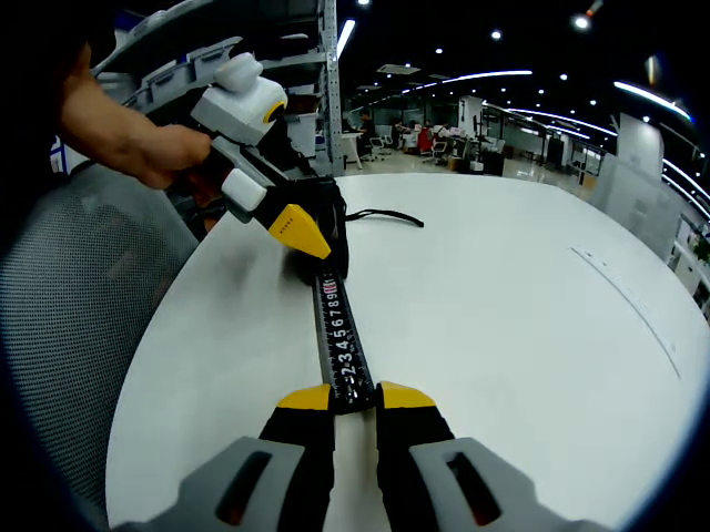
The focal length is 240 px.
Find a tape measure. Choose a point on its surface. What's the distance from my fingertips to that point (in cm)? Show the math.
Where the fingertips would meet: pixel (366, 381), depth ~ 12.5 cm
Tape measure: pixel (344, 365), depth ~ 12.7 cm
Forward = object depth - fingertip depth = 12.7 - 12.5 = 0.2 cm
Right of the fingertips ~ -1.2 cm
Down from the fingertips ~ -1.0 cm
Straight-line distance = sqrt(forward**2 + right**2 + down**2) = sqrt(0.2**2 + (-1.2)**2 + (-1.0)**2) = 1.6 cm
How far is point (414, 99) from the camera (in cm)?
481.6
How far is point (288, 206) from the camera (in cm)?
16.3
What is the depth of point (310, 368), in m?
0.143
